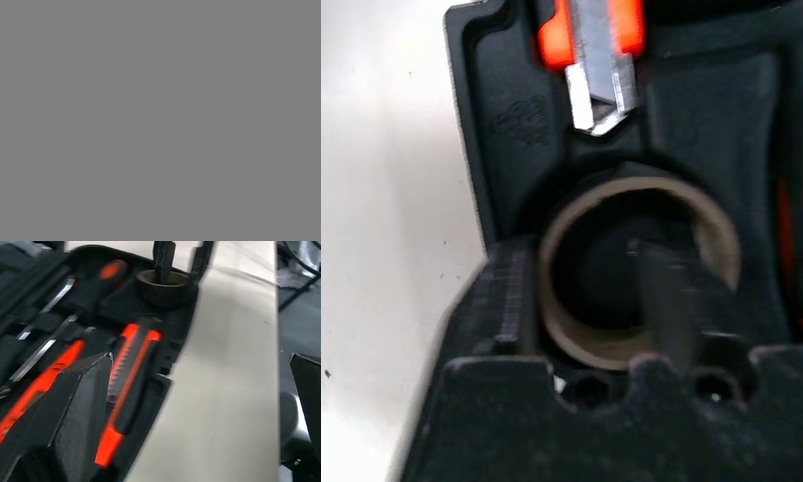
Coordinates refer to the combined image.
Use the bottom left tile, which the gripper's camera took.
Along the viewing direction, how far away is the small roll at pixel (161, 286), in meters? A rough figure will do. Depth: 0.25 meters.
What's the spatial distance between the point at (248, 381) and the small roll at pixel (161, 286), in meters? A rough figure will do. Roughly 0.11 meters.
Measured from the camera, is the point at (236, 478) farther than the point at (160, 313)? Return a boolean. False
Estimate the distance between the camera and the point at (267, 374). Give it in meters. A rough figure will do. Looks like 0.25 meters.
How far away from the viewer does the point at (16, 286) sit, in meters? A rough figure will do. 0.24 meters, roughly.
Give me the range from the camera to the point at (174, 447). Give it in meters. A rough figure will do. Maybe 0.20 meters.
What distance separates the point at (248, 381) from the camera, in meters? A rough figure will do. It's roughly 0.25 meters from the lens.
